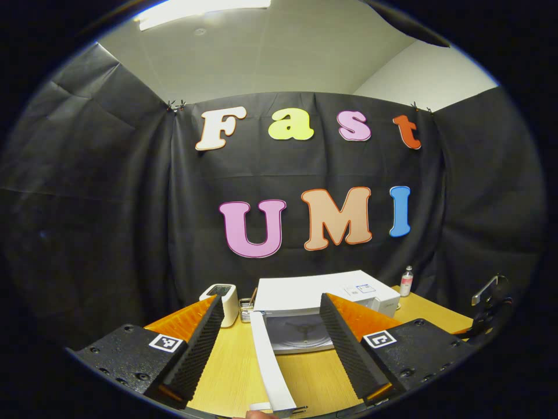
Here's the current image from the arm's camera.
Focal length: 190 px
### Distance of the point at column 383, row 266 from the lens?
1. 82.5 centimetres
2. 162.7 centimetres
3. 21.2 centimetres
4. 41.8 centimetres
1.

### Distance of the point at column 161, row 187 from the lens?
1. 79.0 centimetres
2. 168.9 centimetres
1.

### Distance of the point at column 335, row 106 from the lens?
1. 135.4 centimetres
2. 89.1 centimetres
2.

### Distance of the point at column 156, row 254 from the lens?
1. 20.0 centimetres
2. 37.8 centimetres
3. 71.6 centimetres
3.

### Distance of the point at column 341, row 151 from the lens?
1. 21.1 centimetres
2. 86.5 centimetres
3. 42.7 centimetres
2.

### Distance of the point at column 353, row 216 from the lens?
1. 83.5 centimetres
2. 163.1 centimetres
1.

